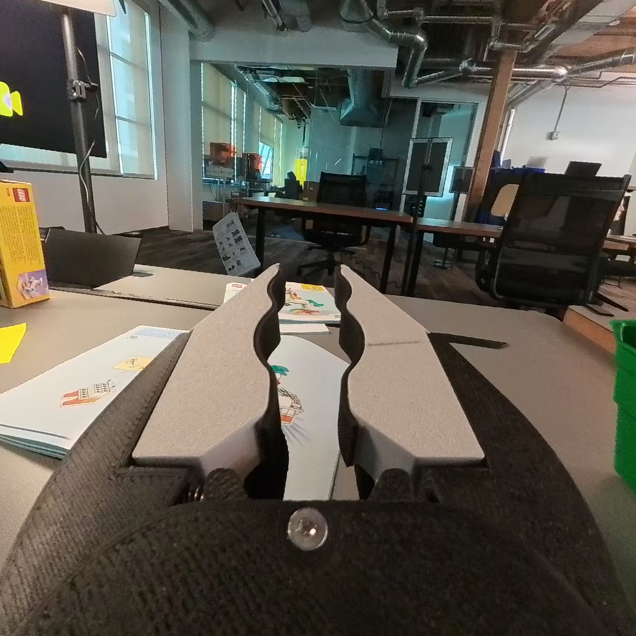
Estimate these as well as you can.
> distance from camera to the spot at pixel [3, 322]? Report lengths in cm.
34.7 cm
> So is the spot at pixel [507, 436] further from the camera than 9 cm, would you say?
no
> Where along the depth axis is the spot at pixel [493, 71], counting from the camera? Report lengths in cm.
422.7 cm
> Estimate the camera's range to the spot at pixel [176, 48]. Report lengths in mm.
4300 mm
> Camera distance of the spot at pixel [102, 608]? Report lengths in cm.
4.5 cm
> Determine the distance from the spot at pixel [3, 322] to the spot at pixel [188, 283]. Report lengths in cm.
23.3 cm
